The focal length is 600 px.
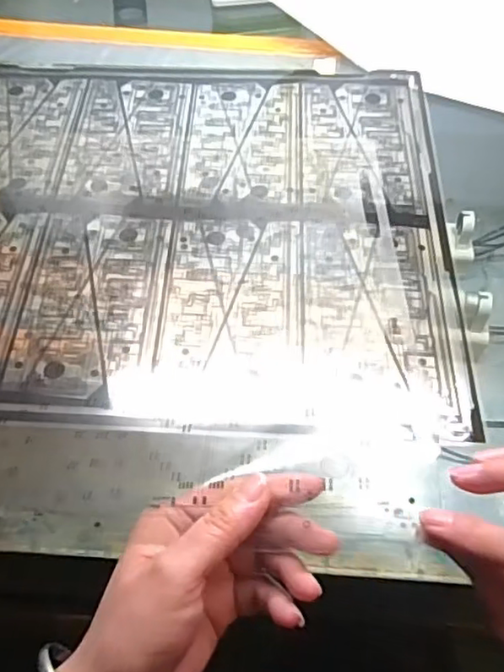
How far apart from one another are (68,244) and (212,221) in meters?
0.110

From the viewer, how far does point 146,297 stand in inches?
16.72

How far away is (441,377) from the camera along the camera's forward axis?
39.4cm

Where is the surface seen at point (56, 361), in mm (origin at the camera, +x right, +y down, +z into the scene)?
(-130, 16, 397)

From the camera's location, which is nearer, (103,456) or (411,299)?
(103,456)

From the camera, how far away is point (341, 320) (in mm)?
416

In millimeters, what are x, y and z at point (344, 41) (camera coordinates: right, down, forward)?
(97, -312, 637)

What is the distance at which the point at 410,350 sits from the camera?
1.329 feet

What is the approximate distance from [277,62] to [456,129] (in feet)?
0.839

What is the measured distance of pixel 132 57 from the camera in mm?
578

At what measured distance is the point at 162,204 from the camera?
474 mm

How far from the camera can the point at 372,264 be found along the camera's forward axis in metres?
0.441

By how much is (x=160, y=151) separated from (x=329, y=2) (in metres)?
0.291

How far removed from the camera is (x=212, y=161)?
0.501m

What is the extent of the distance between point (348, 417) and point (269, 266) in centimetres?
12.8

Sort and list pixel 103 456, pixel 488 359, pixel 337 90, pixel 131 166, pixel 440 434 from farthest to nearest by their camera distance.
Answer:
1. pixel 488 359
2. pixel 337 90
3. pixel 131 166
4. pixel 440 434
5. pixel 103 456

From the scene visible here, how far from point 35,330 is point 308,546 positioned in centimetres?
23.9

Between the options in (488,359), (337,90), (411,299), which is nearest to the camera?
(411,299)

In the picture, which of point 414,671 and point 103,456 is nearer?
point 103,456

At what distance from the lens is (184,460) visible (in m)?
0.311

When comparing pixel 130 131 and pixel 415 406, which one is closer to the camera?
pixel 415 406

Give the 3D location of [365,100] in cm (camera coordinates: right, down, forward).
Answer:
(10.1, -21.3, 54.4)
